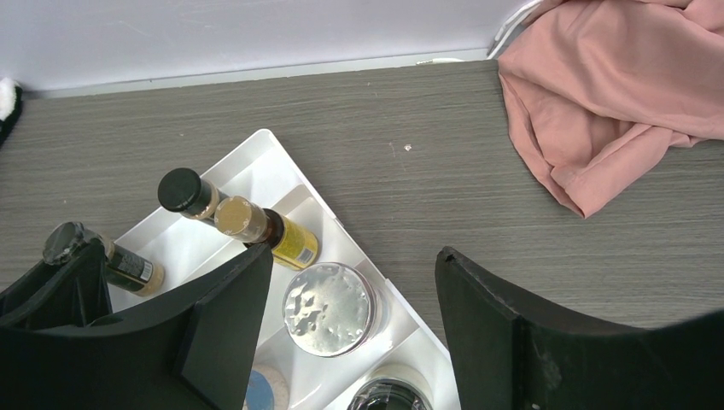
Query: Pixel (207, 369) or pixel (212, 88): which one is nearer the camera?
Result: pixel (207, 369)
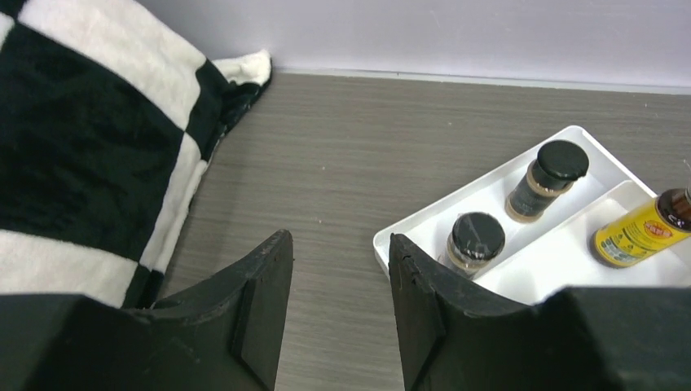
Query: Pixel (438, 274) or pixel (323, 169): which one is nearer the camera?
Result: pixel (438, 274)
